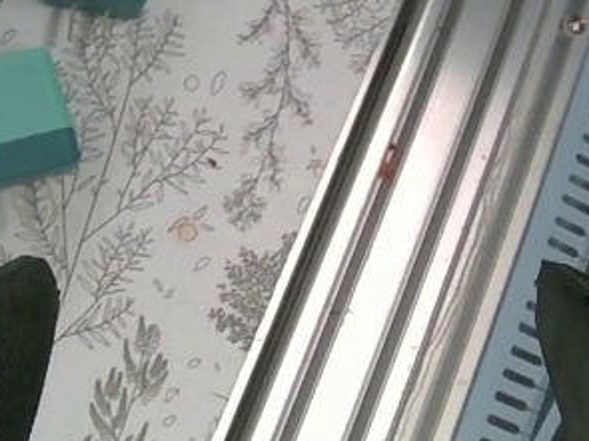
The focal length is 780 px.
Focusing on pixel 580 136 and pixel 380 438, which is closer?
pixel 380 438

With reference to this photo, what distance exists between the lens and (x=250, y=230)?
1.091 ft

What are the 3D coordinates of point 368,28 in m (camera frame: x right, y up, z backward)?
(0.034, 0.088, -0.353)

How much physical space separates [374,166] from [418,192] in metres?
0.024

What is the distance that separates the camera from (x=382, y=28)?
14.00 inches

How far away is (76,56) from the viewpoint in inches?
12.31

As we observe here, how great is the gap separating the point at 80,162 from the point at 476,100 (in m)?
0.185

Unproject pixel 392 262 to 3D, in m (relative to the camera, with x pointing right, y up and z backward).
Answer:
(0.044, -0.018, -0.353)

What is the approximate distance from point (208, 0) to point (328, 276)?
0.130 meters

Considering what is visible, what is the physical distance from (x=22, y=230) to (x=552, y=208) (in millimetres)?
242

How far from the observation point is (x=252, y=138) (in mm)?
334

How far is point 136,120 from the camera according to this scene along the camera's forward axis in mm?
319

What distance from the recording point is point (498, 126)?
372 mm

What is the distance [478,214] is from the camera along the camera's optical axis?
1.204ft

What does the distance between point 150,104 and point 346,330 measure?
0.128 meters

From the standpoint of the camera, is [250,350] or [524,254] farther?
[524,254]

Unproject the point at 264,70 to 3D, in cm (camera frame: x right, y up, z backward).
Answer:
(-1.3, 6.5, -33.7)

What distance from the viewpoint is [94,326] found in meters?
0.312

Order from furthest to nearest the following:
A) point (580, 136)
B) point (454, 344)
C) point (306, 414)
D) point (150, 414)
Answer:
point (580, 136) > point (454, 344) > point (306, 414) > point (150, 414)

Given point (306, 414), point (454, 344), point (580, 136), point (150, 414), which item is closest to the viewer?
point (150, 414)

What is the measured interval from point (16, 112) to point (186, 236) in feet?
0.278

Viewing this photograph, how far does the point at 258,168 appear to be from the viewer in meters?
0.335

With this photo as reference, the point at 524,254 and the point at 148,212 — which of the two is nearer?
the point at 148,212
